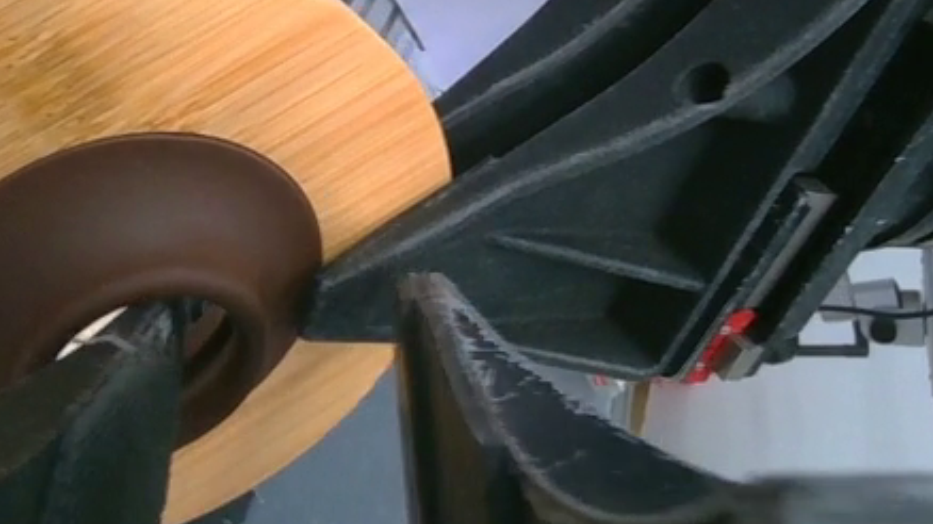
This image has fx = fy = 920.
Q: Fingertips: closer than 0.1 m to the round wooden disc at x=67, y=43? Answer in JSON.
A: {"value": true}
